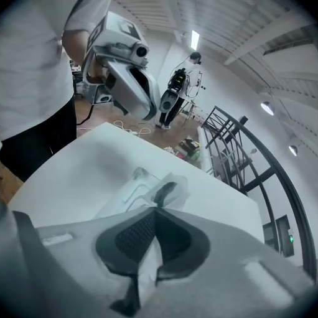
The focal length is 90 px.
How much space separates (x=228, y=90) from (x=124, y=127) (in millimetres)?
4408

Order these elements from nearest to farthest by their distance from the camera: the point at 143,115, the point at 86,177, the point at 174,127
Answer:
the point at 143,115 → the point at 86,177 → the point at 174,127

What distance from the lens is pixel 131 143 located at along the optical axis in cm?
28.7

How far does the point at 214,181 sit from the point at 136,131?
1685mm

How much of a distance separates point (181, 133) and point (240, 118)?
2.36 metres

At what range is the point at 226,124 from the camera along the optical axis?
5.354 ft

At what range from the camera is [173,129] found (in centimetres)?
238.8

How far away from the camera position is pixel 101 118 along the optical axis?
1651 millimetres

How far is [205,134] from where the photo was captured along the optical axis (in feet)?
8.36

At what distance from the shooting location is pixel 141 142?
30.9 centimetres

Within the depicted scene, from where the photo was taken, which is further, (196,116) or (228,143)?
(196,116)

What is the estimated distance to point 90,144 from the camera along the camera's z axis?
0.730 feet

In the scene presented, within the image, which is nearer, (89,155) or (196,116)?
(89,155)

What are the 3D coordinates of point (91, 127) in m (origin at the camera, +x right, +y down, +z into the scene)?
(-1.188, -0.552, 1.390)

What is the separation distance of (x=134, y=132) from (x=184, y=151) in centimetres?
102.3

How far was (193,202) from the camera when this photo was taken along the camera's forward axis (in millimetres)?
222

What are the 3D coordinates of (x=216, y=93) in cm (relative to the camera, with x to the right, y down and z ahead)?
(247.5, -281.0, 317.3)
